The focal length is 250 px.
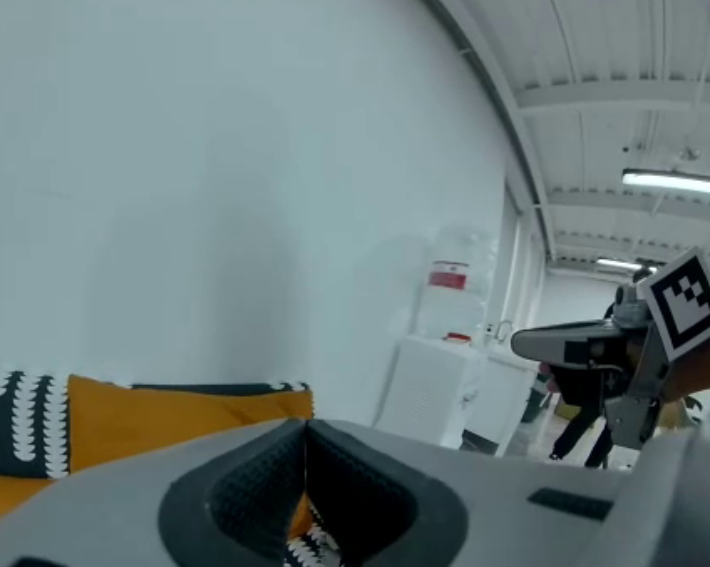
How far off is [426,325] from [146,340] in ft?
3.20

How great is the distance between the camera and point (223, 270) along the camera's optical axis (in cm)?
52.9

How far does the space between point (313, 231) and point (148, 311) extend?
0.48 m

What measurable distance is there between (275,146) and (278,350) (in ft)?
1.81

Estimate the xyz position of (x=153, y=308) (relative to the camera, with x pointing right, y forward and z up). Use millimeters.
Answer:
(-420, 422, -51)

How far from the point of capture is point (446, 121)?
47.73 inches

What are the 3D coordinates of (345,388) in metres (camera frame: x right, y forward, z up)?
(-0.025, 0.898, -0.392)

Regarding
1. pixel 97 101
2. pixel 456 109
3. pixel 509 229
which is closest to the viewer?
pixel 97 101

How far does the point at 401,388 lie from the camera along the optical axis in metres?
1.00

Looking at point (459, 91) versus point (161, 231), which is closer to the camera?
point (161, 231)

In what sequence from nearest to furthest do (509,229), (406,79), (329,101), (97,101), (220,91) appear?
(97,101) → (220,91) → (329,101) → (406,79) → (509,229)

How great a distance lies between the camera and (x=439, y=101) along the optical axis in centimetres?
115.7

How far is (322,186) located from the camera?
0.70 m

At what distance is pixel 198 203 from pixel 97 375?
44.5 cm

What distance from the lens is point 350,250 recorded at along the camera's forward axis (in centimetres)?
81.7

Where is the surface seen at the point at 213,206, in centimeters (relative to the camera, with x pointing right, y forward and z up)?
(-30.9, 49.3, 17.8)

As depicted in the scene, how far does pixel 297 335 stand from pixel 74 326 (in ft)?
1.83

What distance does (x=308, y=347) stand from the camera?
0.75 metres

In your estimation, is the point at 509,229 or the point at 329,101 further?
the point at 509,229

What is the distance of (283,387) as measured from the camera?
678mm

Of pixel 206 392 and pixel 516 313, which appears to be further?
pixel 516 313

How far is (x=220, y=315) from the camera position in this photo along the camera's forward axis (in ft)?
1.75

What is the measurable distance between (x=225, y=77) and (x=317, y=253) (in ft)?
1.72
